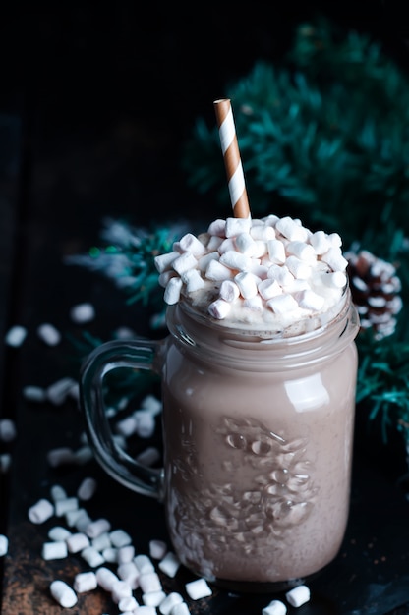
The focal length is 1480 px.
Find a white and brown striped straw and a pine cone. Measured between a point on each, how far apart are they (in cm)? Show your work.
White and brown striped straw: at (232, 158), depth ≈ 59.8 cm
Pine cone: at (375, 292), depth ≈ 68.4 cm
Offset in the image plane ≈ 8.6 cm
Depth offset = 68.4 − 59.8 = 8.6 cm
Distance = √(offset in the image plane² + depth offset²) = √(8.6² + 8.6²) = 12.2 cm
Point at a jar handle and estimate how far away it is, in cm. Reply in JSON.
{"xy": [99, 414], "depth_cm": 65.6}
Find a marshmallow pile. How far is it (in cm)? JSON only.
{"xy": [255, 270], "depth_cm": 58.0}
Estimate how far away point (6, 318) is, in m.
0.805
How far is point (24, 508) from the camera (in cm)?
68.2
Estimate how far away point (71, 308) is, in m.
0.806
